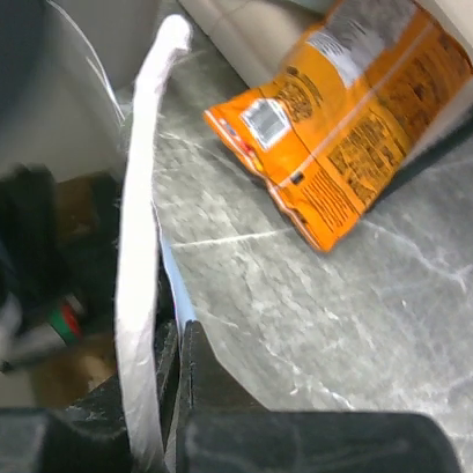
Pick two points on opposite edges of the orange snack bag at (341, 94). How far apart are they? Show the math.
Actual span ~ 15.1 cm
Endpoints: (298, 43), (400, 163)
Span in the image = sqrt((400 - 298)**2 + (163 - 43)**2) = 157 px
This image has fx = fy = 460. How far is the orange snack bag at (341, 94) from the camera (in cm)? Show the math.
Distance = focal length * actual span / span in the image = 460 * 15.1 / 157 = 44.2 cm
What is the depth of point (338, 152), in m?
0.421
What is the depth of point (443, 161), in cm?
51.4
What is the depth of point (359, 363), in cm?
45.3
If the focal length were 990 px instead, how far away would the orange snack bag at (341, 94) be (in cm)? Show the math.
Distance = focal length * actual span / span in the image = 990 * 15.1 / 157 = 95.2 cm
